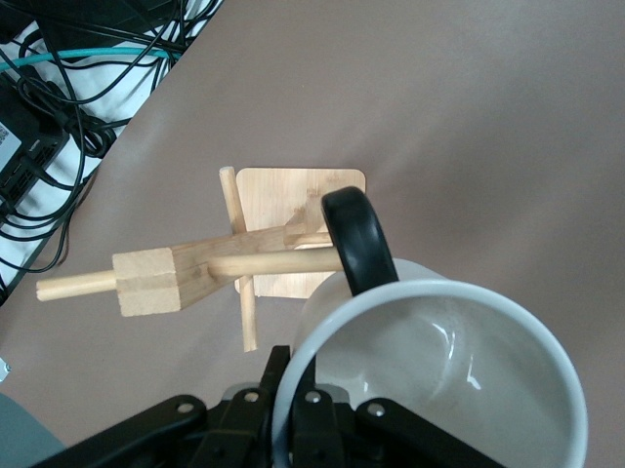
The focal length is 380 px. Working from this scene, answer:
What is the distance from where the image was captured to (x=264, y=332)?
491 millimetres

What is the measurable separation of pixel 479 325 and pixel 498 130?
34.7 centimetres

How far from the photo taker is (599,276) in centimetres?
43.4

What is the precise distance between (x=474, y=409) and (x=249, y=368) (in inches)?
14.76

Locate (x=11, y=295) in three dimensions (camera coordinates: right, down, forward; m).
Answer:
(-0.436, 0.083, 0.538)

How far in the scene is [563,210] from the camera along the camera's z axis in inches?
17.10

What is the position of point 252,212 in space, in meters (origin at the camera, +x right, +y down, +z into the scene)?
(-0.078, -0.032, 0.470)

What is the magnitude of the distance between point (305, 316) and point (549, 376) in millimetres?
92

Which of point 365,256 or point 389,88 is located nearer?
point 365,256

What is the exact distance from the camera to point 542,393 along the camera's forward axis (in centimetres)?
14.0

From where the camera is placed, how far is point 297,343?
13.2 cm

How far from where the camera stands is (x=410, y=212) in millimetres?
457

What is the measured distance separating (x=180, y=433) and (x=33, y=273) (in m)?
0.560

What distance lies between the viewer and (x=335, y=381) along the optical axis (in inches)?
7.57

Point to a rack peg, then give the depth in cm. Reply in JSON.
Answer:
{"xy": [273, 263], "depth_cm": 15.4}

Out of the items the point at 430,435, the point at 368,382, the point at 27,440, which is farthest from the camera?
the point at 27,440

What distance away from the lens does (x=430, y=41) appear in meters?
0.440

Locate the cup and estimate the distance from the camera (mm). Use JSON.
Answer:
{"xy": [439, 375], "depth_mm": 190}

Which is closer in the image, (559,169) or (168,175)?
(559,169)
